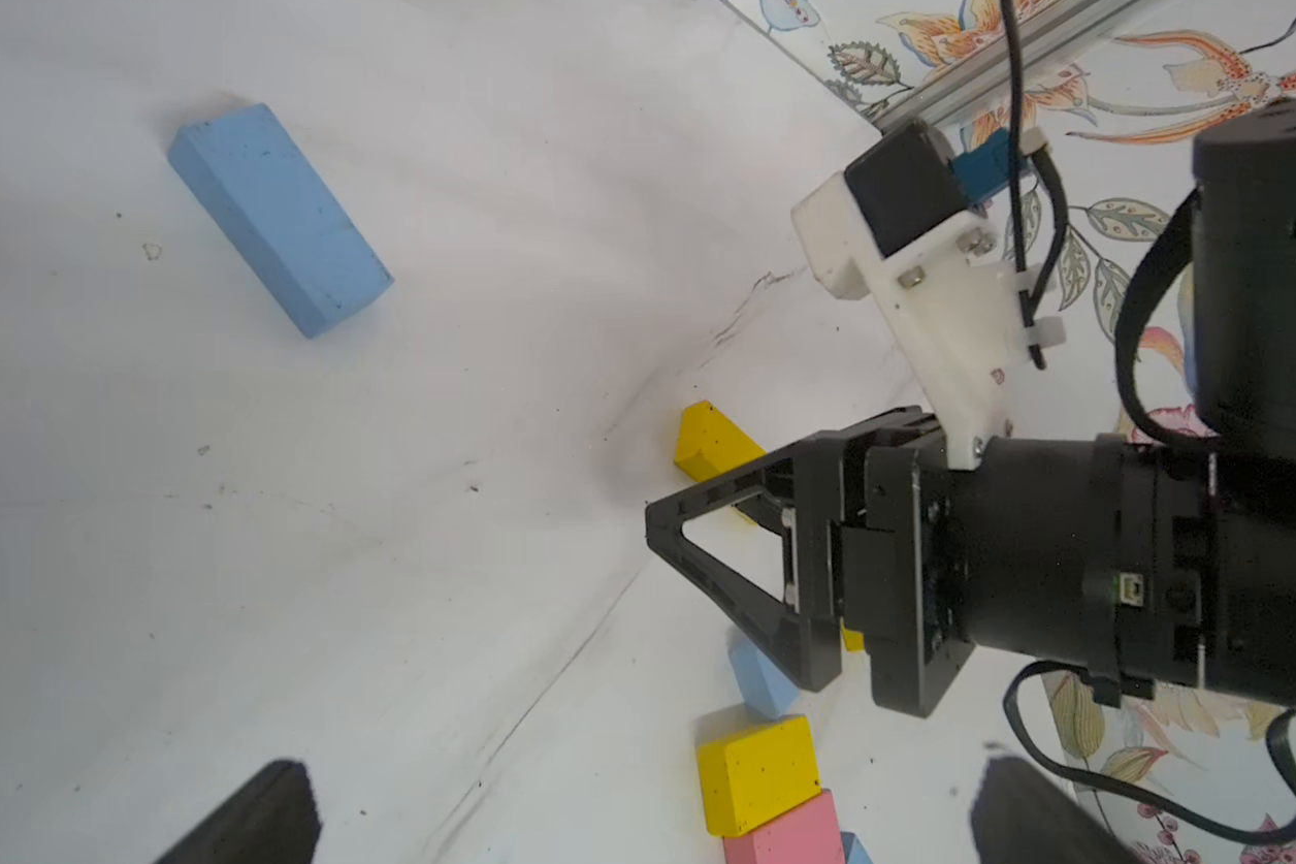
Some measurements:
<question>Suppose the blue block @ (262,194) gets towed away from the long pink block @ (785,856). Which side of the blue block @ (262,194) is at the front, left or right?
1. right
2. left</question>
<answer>2</answer>
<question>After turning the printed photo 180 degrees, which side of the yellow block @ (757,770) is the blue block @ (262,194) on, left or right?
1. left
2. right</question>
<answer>2</answer>
